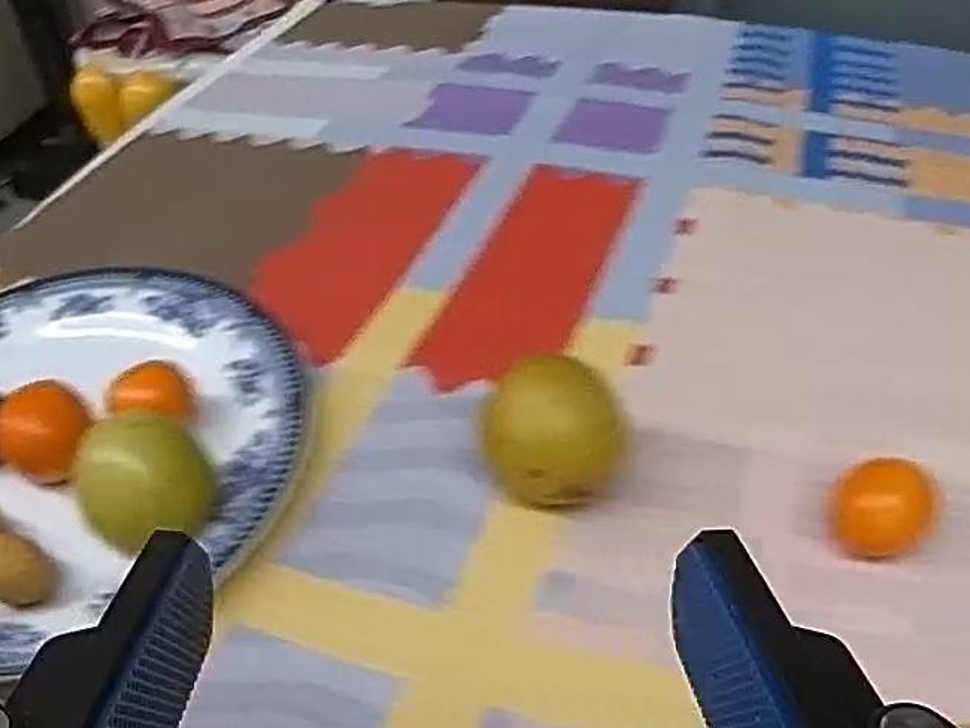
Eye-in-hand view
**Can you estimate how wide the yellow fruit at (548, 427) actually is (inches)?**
1.8

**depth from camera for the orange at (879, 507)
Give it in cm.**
25.5

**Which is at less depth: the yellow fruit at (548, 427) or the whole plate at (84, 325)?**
yellow fruit

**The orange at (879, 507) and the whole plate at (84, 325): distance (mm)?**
330

